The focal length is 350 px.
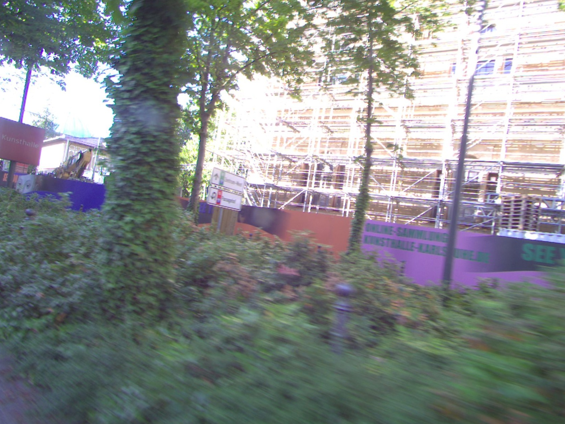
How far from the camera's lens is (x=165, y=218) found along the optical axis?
3.50 meters

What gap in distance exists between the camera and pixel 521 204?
43.2 ft

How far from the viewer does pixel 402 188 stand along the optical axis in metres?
20.4

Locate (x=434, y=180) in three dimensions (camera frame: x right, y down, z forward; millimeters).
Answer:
(8766, -1747, 19633)

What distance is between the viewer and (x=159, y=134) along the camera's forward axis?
11.8ft

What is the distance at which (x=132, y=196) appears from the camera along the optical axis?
11.3ft

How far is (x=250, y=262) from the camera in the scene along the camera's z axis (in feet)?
17.6

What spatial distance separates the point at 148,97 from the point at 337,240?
7146mm

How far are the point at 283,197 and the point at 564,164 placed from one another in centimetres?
1600

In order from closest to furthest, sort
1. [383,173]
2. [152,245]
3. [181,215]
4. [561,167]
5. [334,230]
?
[152,245]
[181,215]
[334,230]
[561,167]
[383,173]

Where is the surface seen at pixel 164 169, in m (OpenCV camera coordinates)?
(-1.17, -0.41, 3.58)

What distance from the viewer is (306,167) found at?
24714 mm

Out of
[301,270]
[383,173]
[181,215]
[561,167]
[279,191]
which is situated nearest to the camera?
[181,215]

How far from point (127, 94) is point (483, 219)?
64.3 feet

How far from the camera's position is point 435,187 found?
20.0 metres

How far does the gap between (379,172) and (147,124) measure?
19338 mm

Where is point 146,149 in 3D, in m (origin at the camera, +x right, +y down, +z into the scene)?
(-1.32, -0.58, 3.50)

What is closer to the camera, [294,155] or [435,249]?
[435,249]

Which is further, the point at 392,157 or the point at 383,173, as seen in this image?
the point at 383,173

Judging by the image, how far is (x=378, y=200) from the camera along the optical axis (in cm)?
2077

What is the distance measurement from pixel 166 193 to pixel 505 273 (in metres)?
7.39

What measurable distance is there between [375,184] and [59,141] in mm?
59265

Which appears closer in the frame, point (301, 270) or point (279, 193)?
point (301, 270)
